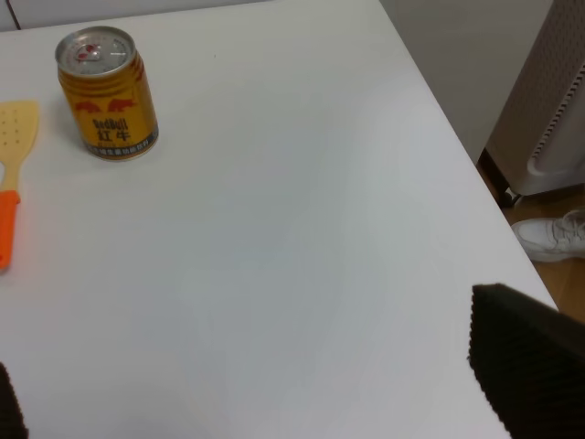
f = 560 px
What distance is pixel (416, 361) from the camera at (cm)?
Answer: 35.3 centimetres
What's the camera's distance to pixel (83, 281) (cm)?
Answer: 38.0 centimetres
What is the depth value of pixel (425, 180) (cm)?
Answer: 45.0 centimetres
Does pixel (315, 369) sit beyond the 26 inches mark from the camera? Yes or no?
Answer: no
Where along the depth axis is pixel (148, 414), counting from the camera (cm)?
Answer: 32.7 centimetres
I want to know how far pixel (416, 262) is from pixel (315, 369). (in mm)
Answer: 110 millimetres
